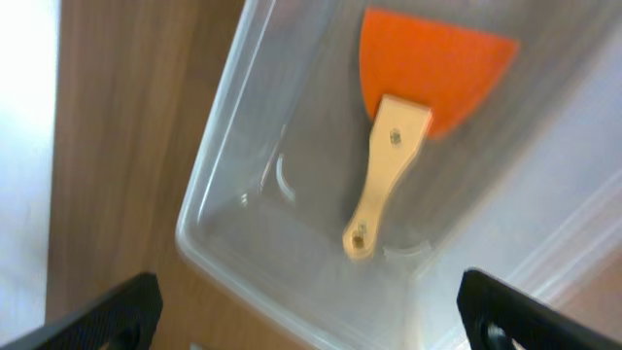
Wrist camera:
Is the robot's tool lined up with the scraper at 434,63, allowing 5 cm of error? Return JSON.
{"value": false}
